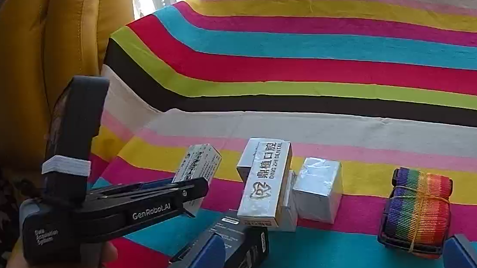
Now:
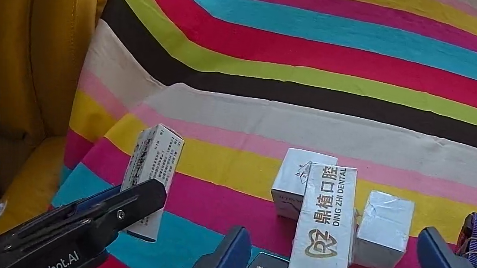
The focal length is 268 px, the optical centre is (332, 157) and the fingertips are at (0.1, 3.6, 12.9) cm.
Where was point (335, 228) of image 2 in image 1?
[270, 179]
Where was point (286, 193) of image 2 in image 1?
[245, 167]
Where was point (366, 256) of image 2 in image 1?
[307, 207]
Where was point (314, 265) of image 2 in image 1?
[255, 204]
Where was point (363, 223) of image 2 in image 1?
[298, 179]
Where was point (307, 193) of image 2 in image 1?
[254, 161]
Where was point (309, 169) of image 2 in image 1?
[258, 147]
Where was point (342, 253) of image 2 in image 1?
[274, 194]
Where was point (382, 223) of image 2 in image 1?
[312, 178]
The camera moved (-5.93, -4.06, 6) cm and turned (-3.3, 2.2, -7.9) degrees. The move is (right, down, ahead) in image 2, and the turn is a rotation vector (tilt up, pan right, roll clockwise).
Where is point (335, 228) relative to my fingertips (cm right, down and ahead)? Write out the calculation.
In image 1: (270, 179)
Lens distortion: small
Without the rotation = (270, 179) rotated by (3.3, -2.2, 7.9) degrees = (258, 154)
Shift in x = 258 - 335 = -77 px
Pixels from centre = 258 - 332 = -74 px
Depth = (focal length * move right - pixels from centre * move ahead) / shift = (268 * (-5.93) - (-74) * 6) / (-77) = (-1589.24 - (-444)) / (-77) = -1145.24 / (-77) = 14.9 cm
Right of the camera = (x - centre x) * depth / focal length = (335 - 332) * 14.9 / 268 = 0.2 cm
Down from the camera = (y - centre y) * depth / focal length = (228 - 157) * 14.9 / 268 = 3.9 cm
From the fingertips = (right, down, depth) - fingertips = (0.2, 3.9, 14.9) - (0.1, 3.6, 12.9) = (0.1, 0.3, 2.0) cm
Would the fingertips close on that exact spot? no
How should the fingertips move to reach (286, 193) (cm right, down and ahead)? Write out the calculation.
In image 1: (245, 167)
Lens distortion: small
Without the rotation = (245, 167) rotated by (3.3, -2.2, 7.9) degrees = (234, 139)
Shift in y = 139 - 193 = -54 px
Pixels from centre = 139 - 157 = -18 px
Depth = (focal length * move down - pixels from centre * move ahead) / shift = (268 * (-4.06) - (-18) * 6) / (-54) = (-1088.08 - (-108)) / (-54) = -980.08 / (-54) = 18.1 cm
Right of the camera = (x - centre x) * depth / focal length = (286 - 332) * 18.1 / 268 = -3.1 cm
Down from the camera = (y - centre y) * depth / focal length = (193 - 157) * 18.1 / 268 = 2.4 cm
From the fingertips = (right, down, depth) - fingertips = (-3.1, 2.4, 18.1) - (0.1, 3.6, 12.9) = (-3.2, -1.2, 5.2) cm
Would the fingertips close on that exact spot? no
